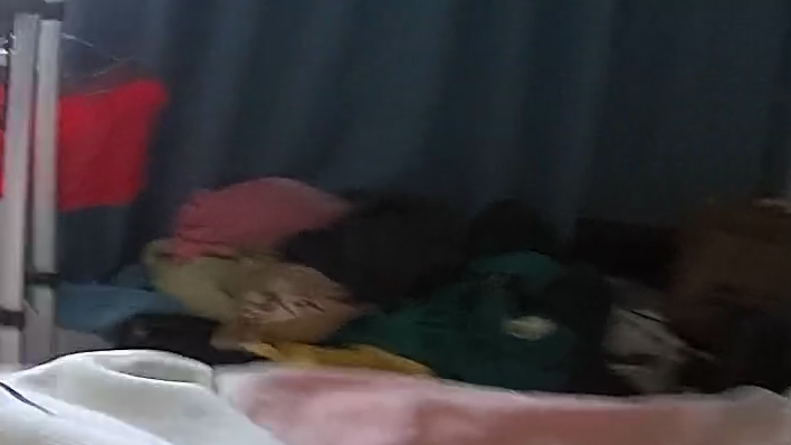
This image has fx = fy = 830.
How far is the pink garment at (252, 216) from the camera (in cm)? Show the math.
True span ≈ 30.9 cm
Edge pixels: (174, 224), (348, 207)
Span in the image = √((348 − 174)² + (224 − 207)²) = 175 px
Distance from the camera = focal length × true span ÷ span in the image = 830 × 30.9 ÷ 175 = 146.6 cm
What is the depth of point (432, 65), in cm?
157.9
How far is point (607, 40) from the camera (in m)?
1.607
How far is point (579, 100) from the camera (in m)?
1.647
